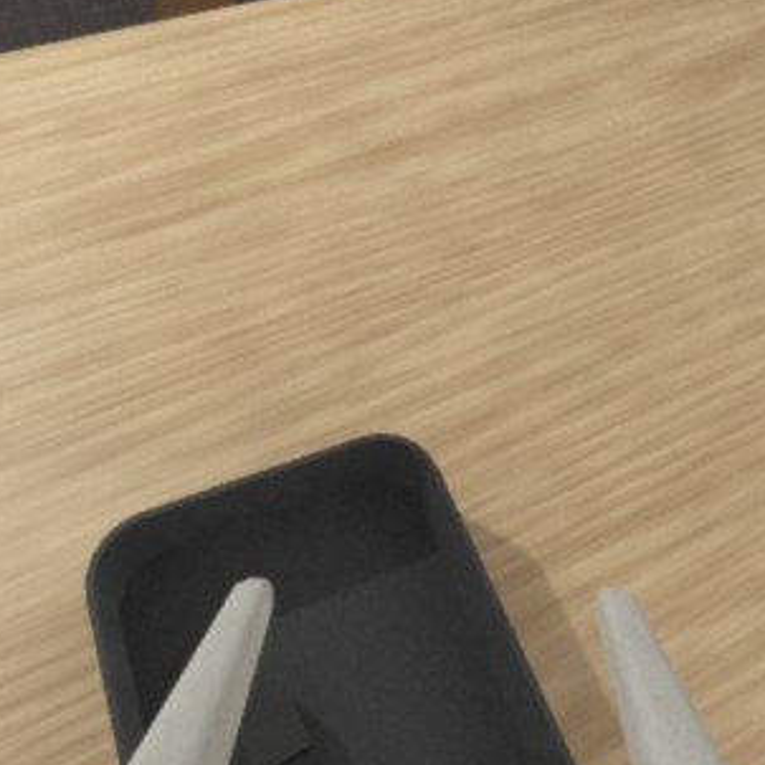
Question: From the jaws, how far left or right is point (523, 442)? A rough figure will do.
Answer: Close to 5 cm to the right.

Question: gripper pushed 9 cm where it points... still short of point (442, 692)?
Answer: Yep

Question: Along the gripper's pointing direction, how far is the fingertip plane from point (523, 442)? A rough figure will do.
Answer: Point (523, 442): 33 cm.

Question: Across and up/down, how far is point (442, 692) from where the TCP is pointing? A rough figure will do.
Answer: Roughly 0 cm to the right and 24 cm down.

